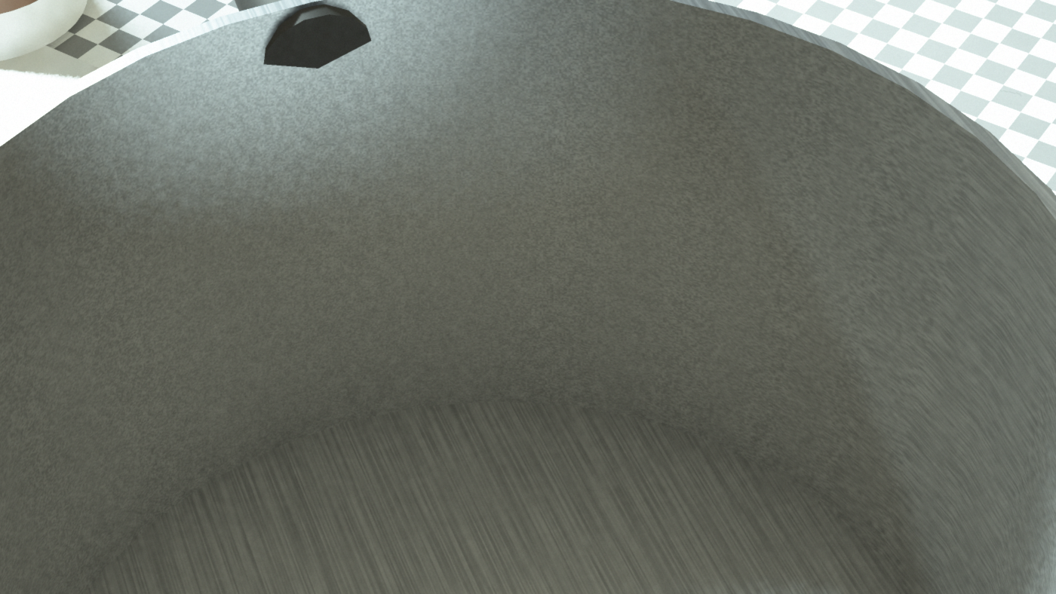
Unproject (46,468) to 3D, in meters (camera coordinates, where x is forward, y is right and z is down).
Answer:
(0.382, -0.093, 0.033)

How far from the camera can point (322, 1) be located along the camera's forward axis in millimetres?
372

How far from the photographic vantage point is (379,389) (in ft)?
1.448

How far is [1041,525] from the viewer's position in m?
0.345

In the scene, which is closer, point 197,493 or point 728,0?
point 197,493

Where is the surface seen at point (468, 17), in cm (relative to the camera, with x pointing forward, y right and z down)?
(38.1, -1.1, -5.4)

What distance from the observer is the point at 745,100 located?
1.245 feet

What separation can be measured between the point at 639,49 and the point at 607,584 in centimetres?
11.2

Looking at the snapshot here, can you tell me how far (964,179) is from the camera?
0.349m

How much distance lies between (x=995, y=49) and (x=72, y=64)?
25.8 cm

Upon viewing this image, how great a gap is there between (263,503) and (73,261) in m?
0.083

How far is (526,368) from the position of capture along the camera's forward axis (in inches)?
17.42

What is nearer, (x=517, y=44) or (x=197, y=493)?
(x=517, y=44)

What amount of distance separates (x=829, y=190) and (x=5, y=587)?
0.174 m

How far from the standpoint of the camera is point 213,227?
0.392 m

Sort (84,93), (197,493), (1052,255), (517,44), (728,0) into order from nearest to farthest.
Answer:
(1052,255), (84,93), (517,44), (197,493), (728,0)

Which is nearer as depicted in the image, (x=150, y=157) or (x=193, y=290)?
(x=150, y=157)

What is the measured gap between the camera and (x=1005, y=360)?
1.156 feet

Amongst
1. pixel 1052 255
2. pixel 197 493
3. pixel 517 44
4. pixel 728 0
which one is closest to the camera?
pixel 1052 255

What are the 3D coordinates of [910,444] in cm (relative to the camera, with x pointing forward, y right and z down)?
(39.3, 7.6, 2.9)

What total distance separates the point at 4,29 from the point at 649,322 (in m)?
0.221

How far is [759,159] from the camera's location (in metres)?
0.386

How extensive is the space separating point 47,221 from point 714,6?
0.129 m
